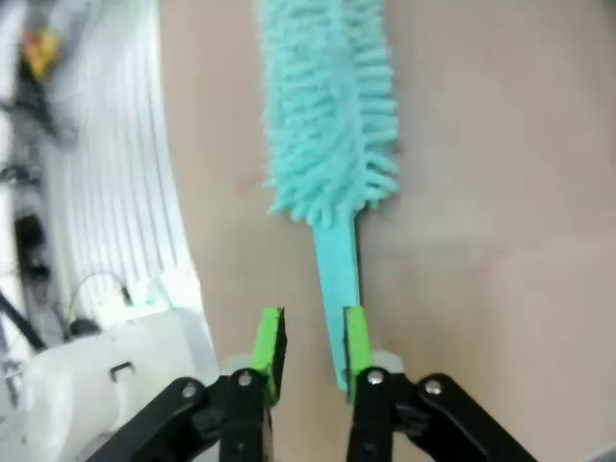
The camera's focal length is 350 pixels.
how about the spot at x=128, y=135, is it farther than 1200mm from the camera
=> No
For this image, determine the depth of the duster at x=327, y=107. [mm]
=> The camera is separated from the duster at x=327, y=107 by 222mm.
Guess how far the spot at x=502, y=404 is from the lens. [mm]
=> Looking through the camera, the spot at x=502, y=404 is about 232mm away.
